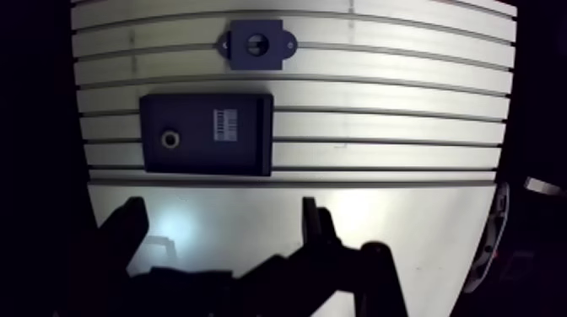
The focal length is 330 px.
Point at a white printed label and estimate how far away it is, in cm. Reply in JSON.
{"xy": [225, 117], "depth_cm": 49.7}
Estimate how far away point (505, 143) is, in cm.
52.8
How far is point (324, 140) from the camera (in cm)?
52.4
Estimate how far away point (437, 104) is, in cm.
49.7
